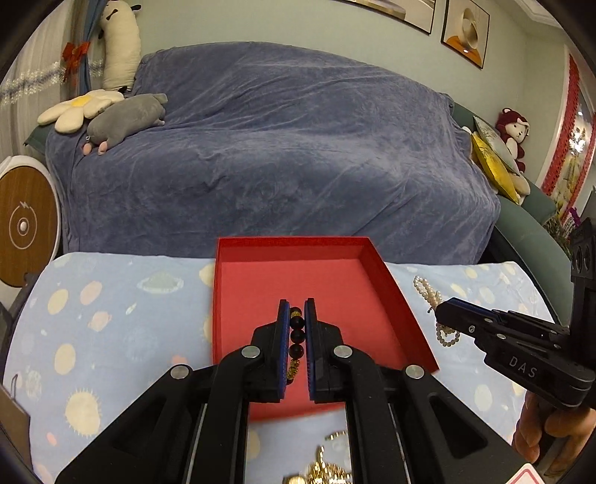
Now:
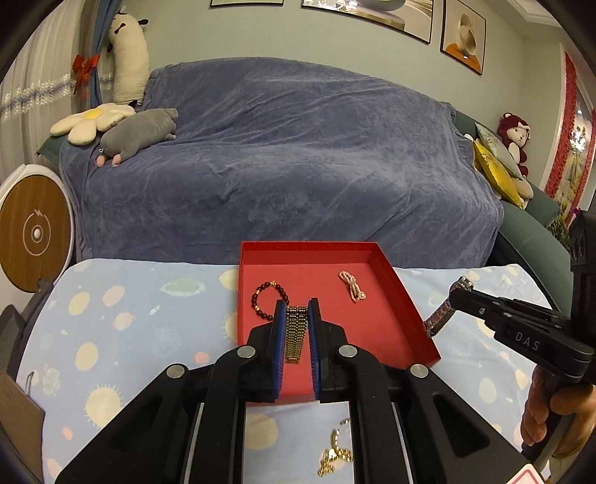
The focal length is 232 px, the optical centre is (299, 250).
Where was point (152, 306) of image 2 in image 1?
[128, 304]
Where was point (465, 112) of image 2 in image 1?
[463, 105]
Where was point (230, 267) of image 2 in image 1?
[210, 261]
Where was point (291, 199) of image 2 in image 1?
[280, 187]
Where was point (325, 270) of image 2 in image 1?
[313, 266]
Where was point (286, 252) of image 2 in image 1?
[271, 246]
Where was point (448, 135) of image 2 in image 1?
[446, 126]
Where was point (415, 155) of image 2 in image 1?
[412, 144]
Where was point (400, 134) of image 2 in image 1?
[396, 123]
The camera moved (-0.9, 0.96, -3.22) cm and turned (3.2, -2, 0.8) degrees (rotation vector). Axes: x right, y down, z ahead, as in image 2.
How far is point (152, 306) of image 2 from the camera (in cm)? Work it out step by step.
Match in image 1: (128, 304)
Lens distortion: too large to triangulate
Depth by eye ≈ 29.0 cm
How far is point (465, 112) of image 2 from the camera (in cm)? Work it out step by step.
Match in image 1: (463, 105)
Lens distortion: too large to triangulate
Depth by eye ≈ 124.1 cm
